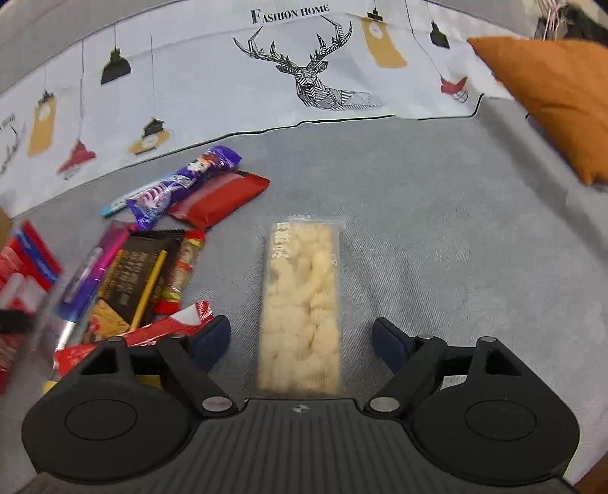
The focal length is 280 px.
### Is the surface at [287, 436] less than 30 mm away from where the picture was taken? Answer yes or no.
No

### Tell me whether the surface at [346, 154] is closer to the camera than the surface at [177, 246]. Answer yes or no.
No

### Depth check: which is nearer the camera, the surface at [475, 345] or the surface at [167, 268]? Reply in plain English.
Comparing the surface at [475, 345] and the surface at [167, 268], the smaller distance from the camera belongs to the surface at [475, 345].

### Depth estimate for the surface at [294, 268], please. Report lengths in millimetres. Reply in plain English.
The surface at [294, 268] sits 149 mm from the camera.

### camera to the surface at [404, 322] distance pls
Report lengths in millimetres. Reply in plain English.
The camera is separated from the surface at [404, 322] by 155 mm.

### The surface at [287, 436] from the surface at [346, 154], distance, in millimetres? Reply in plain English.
Measured point to point, the surface at [287, 436] and the surface at [346, 154] are 265 mm apart.

